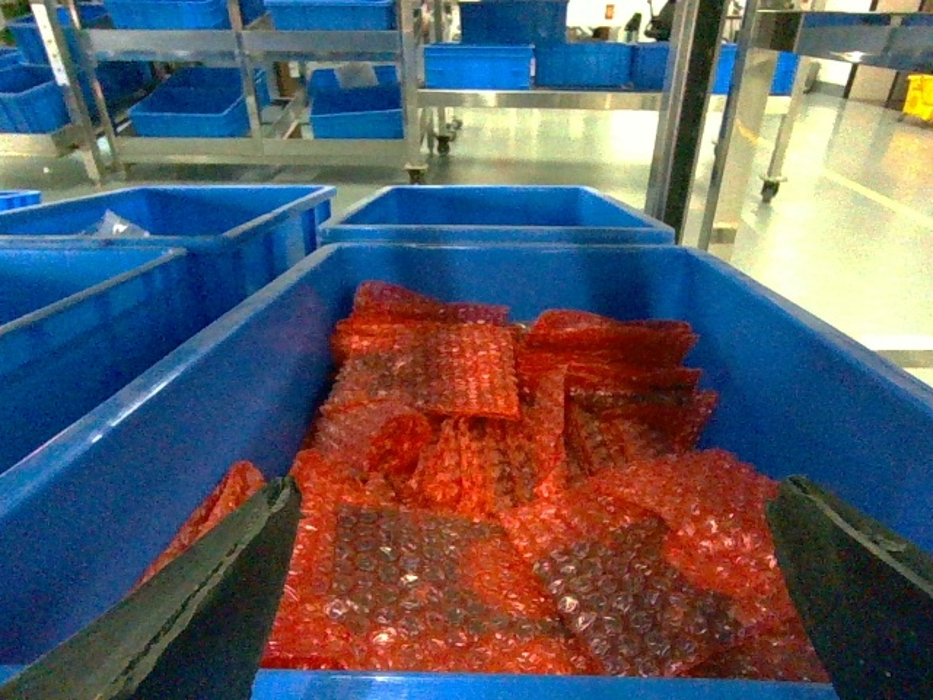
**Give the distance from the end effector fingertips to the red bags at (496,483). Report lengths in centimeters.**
Around 24.1 cm to the red bags at (496,483).

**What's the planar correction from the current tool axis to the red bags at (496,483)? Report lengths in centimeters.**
It's 0.1 cm to the left and 16.0 cm down in the gripper's frame.

